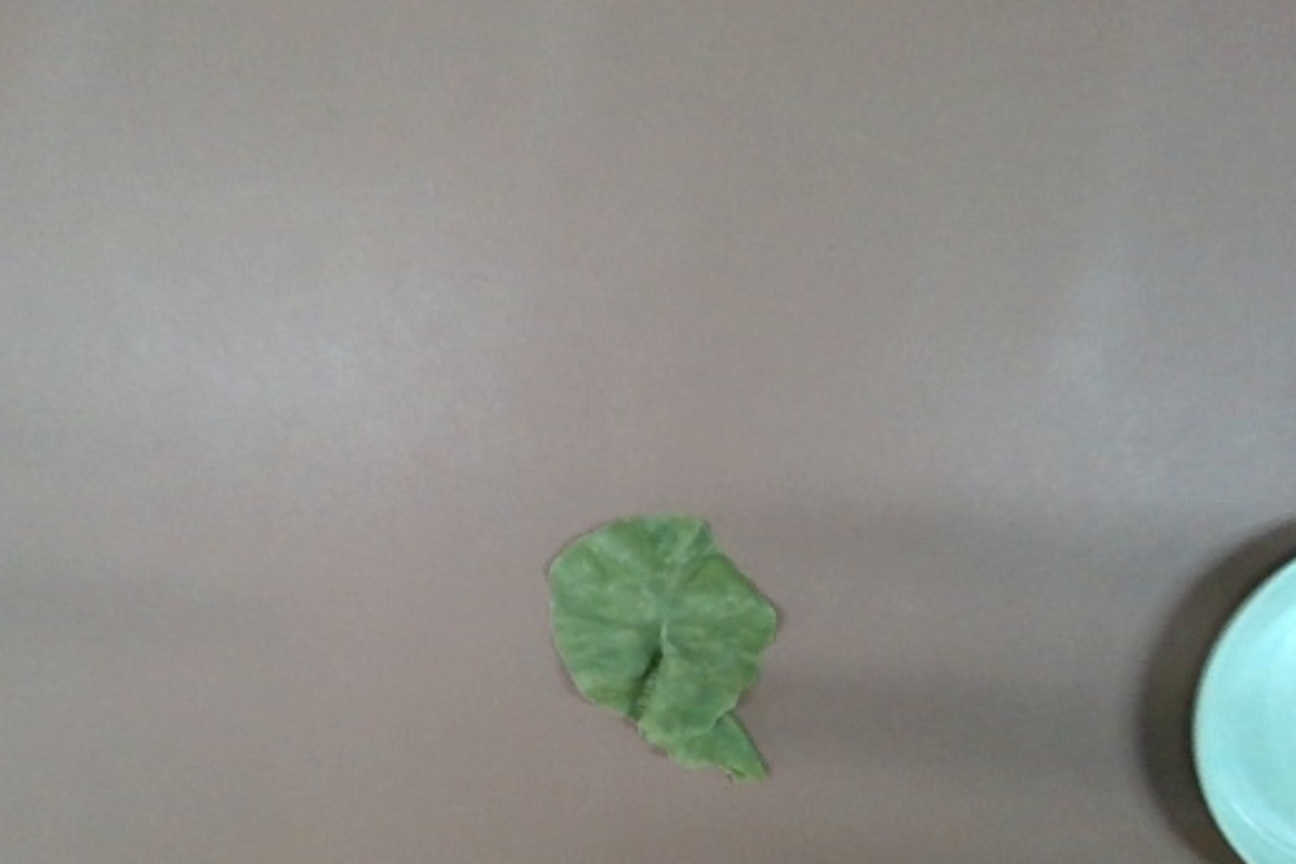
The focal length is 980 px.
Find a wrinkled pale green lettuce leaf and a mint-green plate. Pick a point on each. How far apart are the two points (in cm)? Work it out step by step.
Wrinkled pale green lettuce leaf: at (661, 624), depth ≈ 47.5 cm
Mint-green plate: at (1269, 686), depth ≈ 46.5 cm
Offset across the image ≈ 29.4 cm
Depth offset = 47.5 − 46.5 = 1.0 cm
Straight-line distance = √(offset across the image² + depth offset²) = √(29.4² + 1.0²) = 29.4 cm
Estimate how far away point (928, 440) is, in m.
0.47
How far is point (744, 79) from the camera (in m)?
0.46
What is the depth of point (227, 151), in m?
0.48
